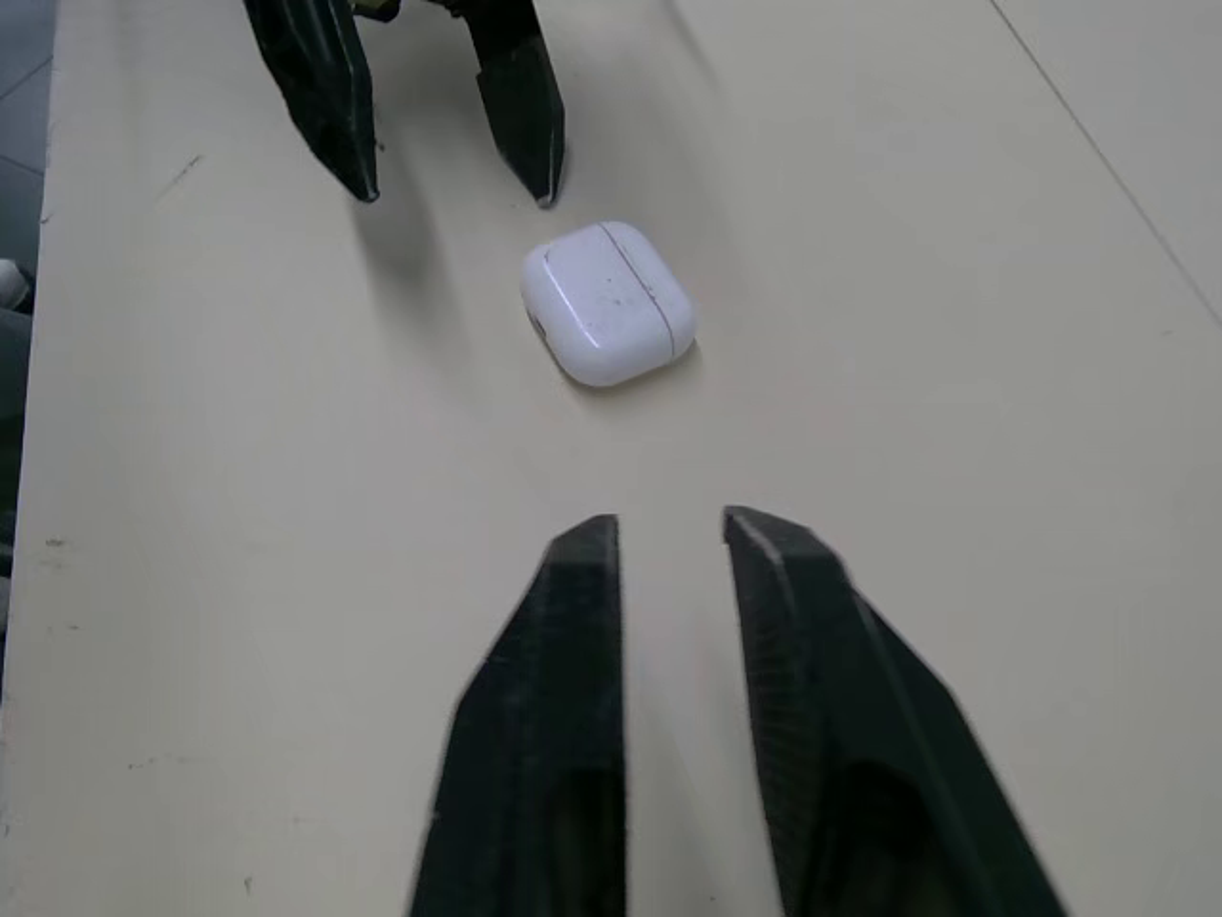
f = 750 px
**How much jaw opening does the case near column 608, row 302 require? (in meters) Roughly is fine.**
0.04 metres

